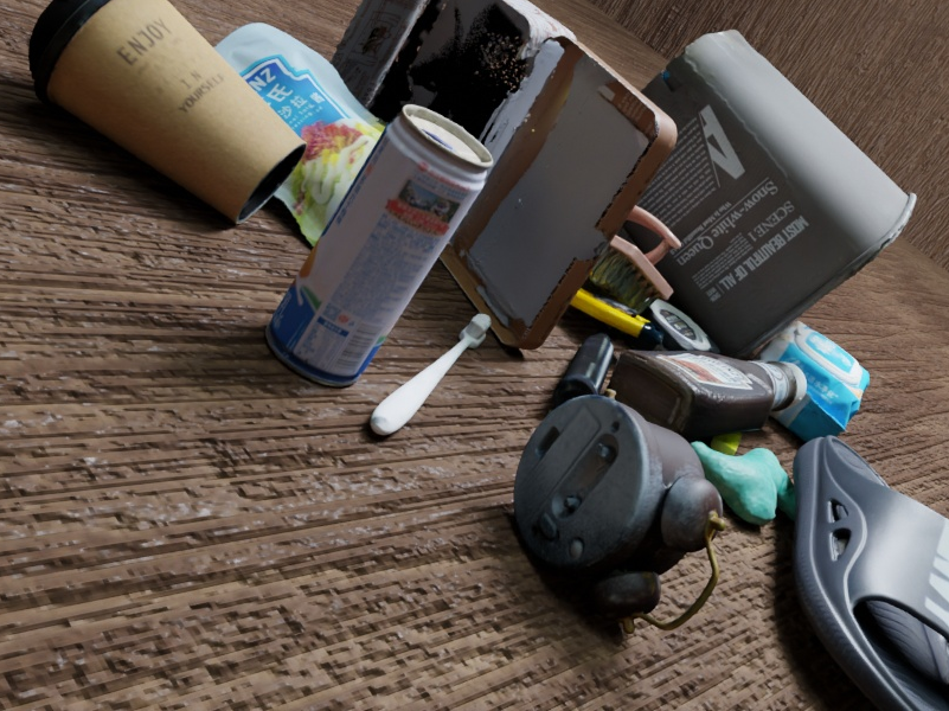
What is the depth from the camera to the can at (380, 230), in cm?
52.5
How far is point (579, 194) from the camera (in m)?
0.95
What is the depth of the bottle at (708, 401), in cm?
76.7
